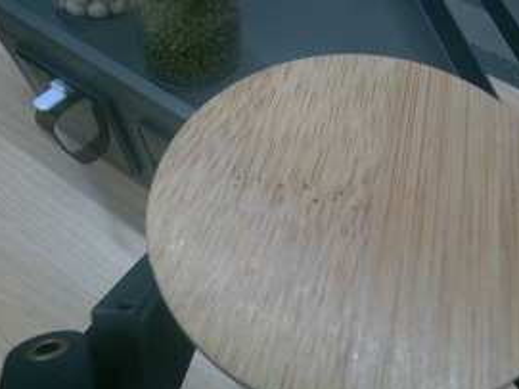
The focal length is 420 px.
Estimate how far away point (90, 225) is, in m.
0.330
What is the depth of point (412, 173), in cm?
6.6
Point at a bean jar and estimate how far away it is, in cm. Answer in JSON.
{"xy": [190, 35], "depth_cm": 21.4}
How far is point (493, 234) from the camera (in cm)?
6.1
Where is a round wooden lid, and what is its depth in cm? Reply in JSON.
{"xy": [364, 227], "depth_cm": 6.2}
